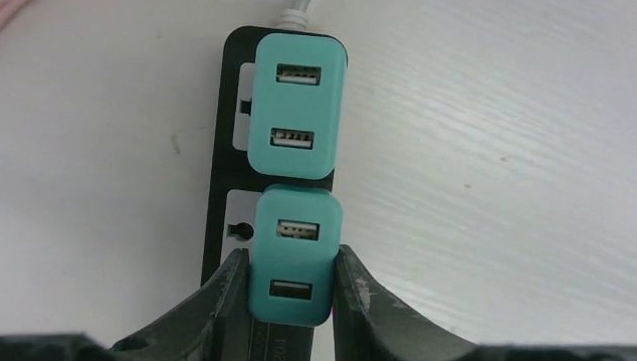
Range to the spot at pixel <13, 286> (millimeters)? 197
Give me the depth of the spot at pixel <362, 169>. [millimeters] 202
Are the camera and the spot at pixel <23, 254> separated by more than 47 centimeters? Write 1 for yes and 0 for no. 0
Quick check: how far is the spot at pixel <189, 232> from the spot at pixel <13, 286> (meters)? 0.089
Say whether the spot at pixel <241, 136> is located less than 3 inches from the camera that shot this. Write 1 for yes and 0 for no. 0
